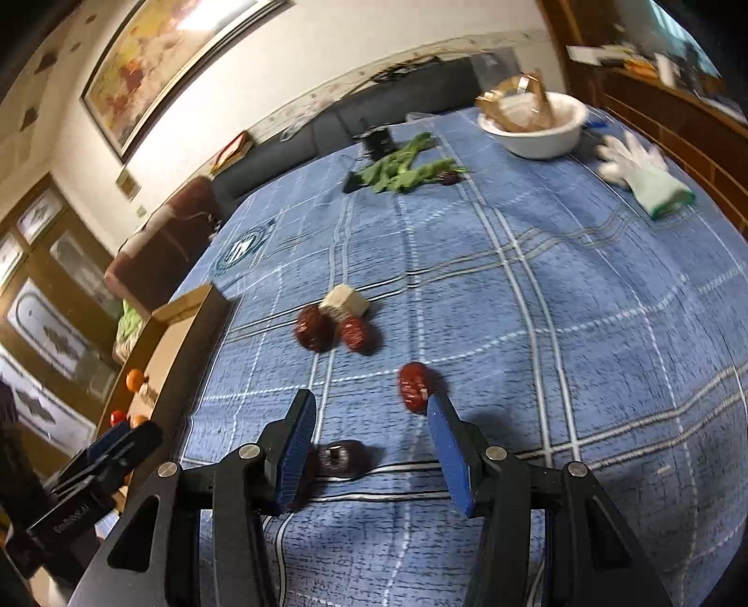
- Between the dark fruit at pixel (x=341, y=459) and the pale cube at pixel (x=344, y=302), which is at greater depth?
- The pale cube
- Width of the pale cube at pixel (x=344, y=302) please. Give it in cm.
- 3.1 cm
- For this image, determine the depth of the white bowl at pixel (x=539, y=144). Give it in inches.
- 9.3 in
